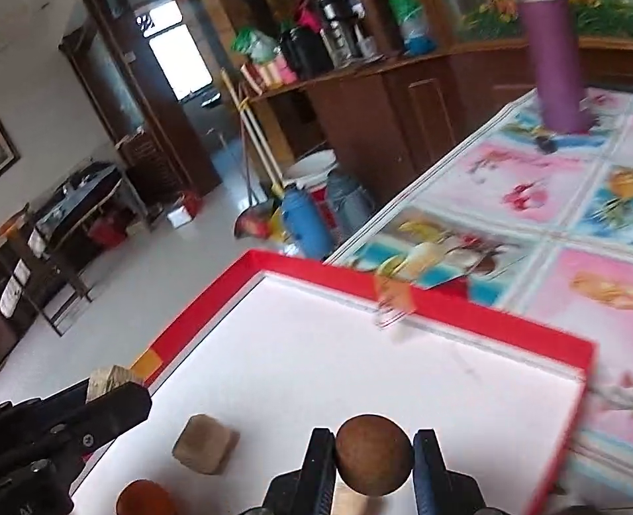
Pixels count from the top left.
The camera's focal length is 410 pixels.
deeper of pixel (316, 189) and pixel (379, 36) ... Pixel (316, 189).
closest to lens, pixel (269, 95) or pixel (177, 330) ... Pixel (177, 330).
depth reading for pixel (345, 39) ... 5.2 ft.
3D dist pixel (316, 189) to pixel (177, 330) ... 5.1 ft.
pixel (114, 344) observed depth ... 7.0 ft.
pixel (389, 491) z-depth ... 0.3 ft.
